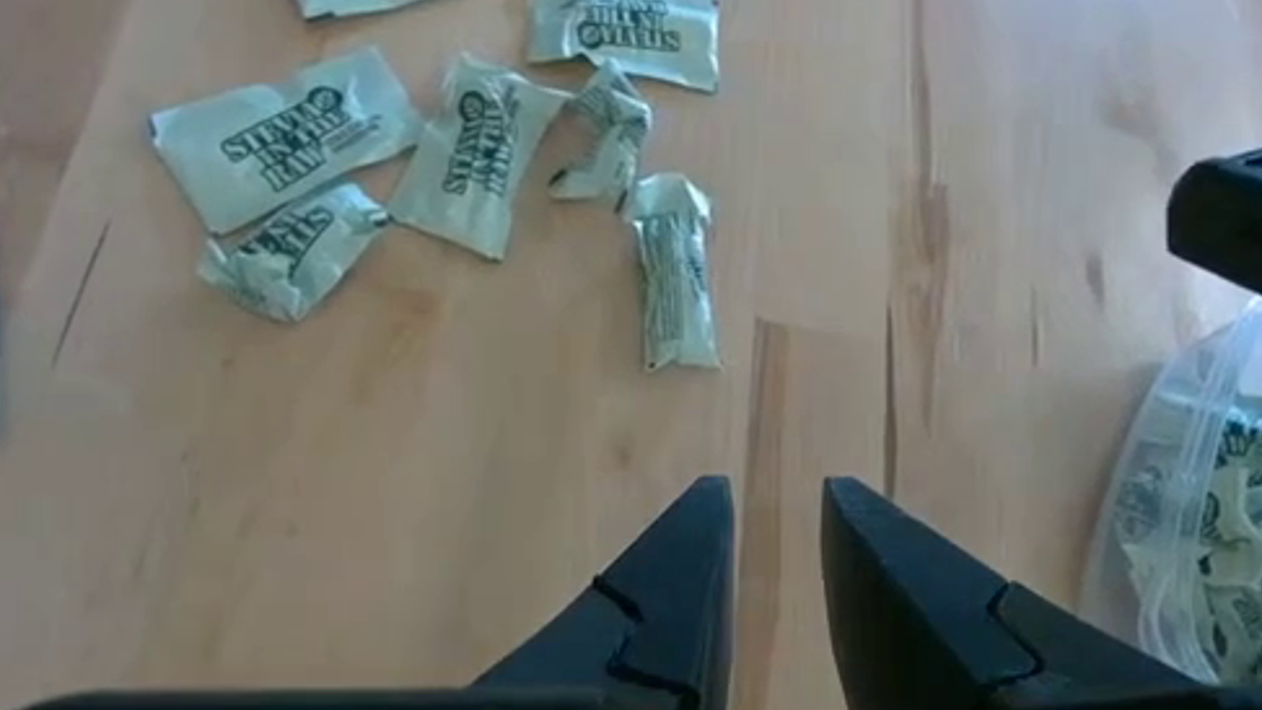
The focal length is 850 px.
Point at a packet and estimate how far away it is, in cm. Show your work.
Pixel: (257, 146)
Endpoints: (177, 180), (395, 78)
Span in the image = sqrt((395 - 177)^2 + (180 - 78)^2) = 241 px
Actual span ≈ 6.1 cm
Distance = focal length * actual span / span in the image = 850 * 6.1 / 241 = 21.5 cm
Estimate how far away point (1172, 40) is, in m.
0.355
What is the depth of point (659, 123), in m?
0.257
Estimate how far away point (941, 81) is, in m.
0.302
